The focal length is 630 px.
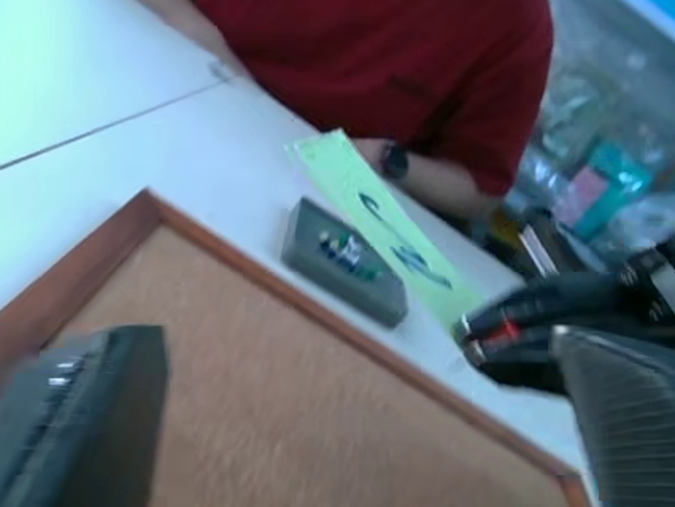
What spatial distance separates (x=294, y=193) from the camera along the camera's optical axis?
49.9 cm

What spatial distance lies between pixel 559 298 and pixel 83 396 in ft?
0.489

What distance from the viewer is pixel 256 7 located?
76.3 centimetres

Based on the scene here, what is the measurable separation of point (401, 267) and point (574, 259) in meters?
0.073

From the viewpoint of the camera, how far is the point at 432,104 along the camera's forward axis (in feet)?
2.697

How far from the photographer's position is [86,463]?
0.201 feet

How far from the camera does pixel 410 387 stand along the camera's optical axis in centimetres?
34.4

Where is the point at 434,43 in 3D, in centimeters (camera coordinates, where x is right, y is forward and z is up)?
(11.5, 78.0, 25.2)

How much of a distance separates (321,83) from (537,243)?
0.606m

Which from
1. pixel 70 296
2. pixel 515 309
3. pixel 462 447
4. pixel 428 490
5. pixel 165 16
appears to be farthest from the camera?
pixel 165 16

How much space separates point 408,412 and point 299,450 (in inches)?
3.70

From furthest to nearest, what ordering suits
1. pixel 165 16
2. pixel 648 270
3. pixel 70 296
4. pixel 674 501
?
1. pixel 165 16
2. pixel 70 296
3. pixel 648 270
4. pixel 674 501

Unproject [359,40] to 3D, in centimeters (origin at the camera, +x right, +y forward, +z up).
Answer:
(2.6, 77.7, 25.6)

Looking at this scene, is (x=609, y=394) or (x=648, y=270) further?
(x=648, y=270)

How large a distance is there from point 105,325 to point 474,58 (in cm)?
67.7

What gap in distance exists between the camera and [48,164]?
1.021ft

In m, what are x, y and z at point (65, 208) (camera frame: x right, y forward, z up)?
(-0.128, 0.288, 0.021)

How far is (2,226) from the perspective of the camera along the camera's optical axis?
250 mm

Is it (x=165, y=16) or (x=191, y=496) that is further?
(x=165, y=16)

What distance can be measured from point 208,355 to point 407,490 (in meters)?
0.103

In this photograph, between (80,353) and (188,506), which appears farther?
(188,506)

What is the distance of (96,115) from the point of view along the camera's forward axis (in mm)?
394

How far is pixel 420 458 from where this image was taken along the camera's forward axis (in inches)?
11.50
